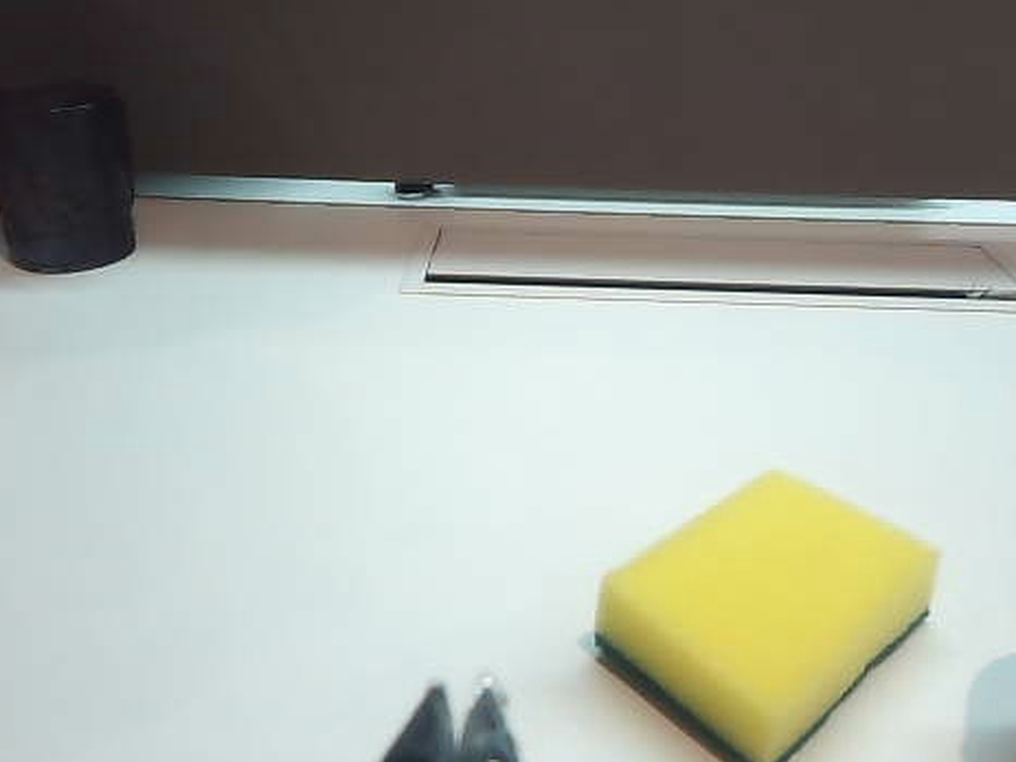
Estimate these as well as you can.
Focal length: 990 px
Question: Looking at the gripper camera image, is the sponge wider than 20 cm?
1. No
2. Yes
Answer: 1

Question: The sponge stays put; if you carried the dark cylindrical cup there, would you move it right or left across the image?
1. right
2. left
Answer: 1

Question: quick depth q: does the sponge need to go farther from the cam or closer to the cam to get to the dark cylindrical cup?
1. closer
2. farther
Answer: 2

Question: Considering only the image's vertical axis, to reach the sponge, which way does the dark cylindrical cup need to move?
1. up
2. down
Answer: 2

